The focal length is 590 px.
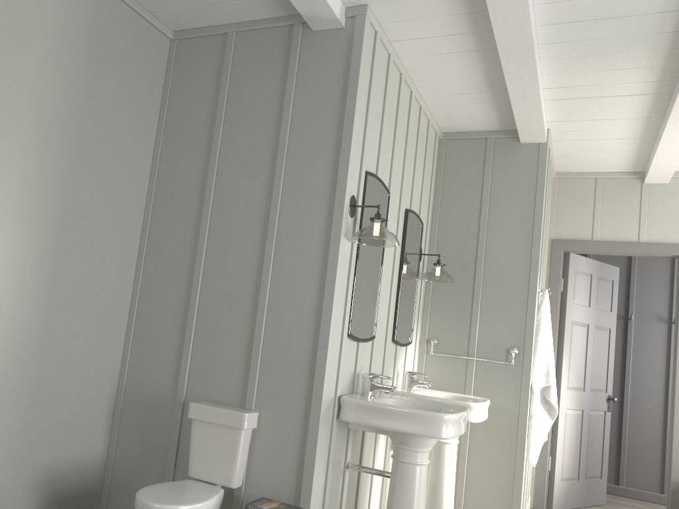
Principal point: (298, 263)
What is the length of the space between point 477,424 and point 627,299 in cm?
280

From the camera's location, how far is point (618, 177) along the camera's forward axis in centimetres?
479

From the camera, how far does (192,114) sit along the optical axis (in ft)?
10.5

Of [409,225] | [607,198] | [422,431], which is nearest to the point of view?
[422,431]

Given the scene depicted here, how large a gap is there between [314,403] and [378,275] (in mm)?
886

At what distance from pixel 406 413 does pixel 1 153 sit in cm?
206

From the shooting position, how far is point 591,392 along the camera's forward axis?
16.5 feet

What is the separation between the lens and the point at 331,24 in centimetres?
287

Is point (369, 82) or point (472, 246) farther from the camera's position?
point (472, 246)

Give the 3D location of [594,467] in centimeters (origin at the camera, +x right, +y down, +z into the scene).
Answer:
(254, 175, 504)

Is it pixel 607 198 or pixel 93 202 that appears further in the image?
pixel 607 198

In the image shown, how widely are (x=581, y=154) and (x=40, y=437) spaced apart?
4155 mm

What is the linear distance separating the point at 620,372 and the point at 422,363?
8.96 ft

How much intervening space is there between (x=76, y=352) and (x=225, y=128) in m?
1.36

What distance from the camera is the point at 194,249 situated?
3.06 metres

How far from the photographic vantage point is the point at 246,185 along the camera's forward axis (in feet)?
9.80

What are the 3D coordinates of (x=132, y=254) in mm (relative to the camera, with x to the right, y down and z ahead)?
(-897, -52, 3176)

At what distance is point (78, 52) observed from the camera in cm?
276

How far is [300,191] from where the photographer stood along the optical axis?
2850 millimetres

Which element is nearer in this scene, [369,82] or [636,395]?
[369,82]

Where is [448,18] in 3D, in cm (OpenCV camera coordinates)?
(74, -120, 287)

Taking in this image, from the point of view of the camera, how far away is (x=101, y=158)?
293 cm

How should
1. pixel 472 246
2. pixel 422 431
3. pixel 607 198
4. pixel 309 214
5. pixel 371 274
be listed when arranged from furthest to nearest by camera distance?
pixel 607 198
pixel 472 246
pixel 371 274
pixel 309 214
pixel 422 431
